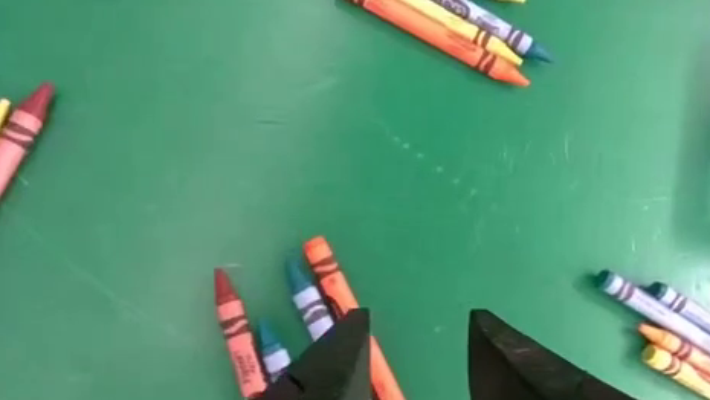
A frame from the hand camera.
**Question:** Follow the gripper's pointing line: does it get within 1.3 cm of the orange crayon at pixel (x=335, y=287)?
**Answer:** no

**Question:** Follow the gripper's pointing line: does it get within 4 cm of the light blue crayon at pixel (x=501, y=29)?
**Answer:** no

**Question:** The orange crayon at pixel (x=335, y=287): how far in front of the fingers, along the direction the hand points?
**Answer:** about 66 mm

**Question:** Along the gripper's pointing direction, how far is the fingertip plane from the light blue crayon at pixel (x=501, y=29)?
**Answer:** about 143 mm

